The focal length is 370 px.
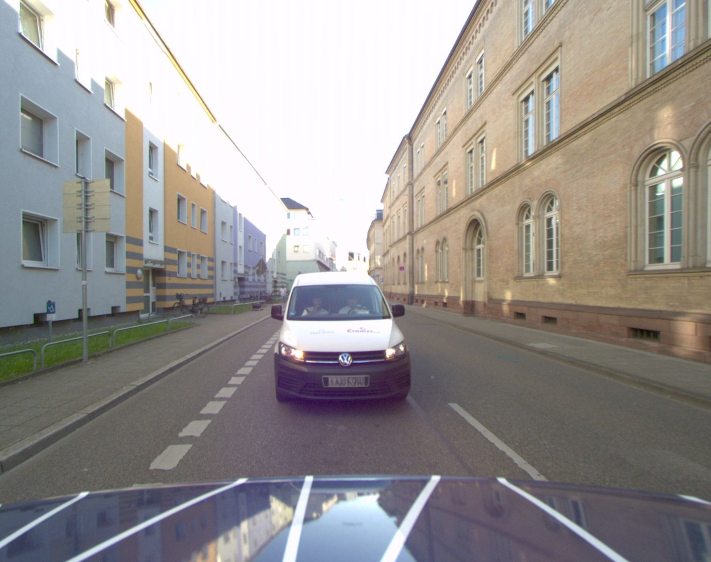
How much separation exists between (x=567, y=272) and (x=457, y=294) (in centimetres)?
954

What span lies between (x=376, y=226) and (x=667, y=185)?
2285 inches

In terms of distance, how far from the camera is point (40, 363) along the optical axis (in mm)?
6582

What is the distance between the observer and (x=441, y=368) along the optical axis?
7805 millimetres

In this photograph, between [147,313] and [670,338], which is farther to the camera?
[147,313]

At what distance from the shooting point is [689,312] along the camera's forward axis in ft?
26.9

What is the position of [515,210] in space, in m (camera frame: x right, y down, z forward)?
(5.87, -2.65, 15.11)

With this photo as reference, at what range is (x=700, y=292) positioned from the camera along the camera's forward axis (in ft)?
26.3

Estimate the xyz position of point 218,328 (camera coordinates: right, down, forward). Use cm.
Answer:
(-524, 180, 1353)

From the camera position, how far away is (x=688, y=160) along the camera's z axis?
27.1ft

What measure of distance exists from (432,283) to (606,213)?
16.2 m

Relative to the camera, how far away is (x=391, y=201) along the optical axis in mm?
41125

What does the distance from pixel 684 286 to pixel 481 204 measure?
34.8 ft

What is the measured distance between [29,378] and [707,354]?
12.0m

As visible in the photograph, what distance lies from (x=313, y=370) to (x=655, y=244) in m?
9.13

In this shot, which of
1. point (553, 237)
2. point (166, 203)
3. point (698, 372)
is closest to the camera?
point (698, 372)

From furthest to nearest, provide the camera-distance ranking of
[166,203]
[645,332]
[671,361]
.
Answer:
[166,203]
[645,332]
[671,361]

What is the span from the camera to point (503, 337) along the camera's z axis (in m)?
12.6

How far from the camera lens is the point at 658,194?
960 centimetres

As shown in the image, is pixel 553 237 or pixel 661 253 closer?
pixel 661 253

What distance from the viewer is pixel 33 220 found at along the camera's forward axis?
859 cm

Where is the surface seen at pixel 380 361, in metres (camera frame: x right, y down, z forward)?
(0.26, 0.93, 4.39)

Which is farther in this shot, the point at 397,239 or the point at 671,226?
the point at 397,239
